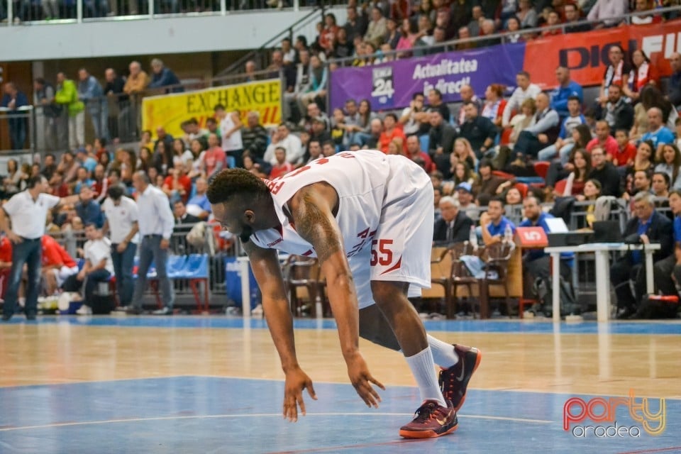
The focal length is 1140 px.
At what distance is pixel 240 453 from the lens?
15.2 feet

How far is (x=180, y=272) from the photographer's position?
63.0 ft

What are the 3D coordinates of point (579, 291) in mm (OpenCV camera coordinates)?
(3150, 845, 14953)

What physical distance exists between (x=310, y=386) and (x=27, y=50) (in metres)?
27.6

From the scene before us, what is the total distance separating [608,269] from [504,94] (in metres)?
5.04

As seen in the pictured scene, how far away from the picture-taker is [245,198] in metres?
4.73

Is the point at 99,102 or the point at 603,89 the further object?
the point at 99,102

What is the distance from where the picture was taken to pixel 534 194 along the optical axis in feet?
51.7

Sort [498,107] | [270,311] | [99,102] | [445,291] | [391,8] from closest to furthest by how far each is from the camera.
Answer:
[270,311]
[445,291]
[498,107]
[391,8]
[99,102]

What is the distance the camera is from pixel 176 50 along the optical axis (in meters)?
29.2

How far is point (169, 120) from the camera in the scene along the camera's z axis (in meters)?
24.7

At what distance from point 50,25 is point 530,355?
2367 cm

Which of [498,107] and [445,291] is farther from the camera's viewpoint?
[498,107]

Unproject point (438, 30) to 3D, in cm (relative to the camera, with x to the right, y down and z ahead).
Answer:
(172, -347, 2003)

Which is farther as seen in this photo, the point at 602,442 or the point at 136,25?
the point at 136,25

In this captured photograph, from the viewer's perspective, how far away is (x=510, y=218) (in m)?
15.8

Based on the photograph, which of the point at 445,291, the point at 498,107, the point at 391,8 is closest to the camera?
the point at 445,291

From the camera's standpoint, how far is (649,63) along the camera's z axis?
16.2 meters

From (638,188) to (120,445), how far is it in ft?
34.5

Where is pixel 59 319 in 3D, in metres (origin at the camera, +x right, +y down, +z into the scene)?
(-4.59, 1.51, 18.53)

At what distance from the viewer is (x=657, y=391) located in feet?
20.9

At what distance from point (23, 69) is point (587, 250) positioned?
959 inches

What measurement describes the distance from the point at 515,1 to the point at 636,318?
764cm
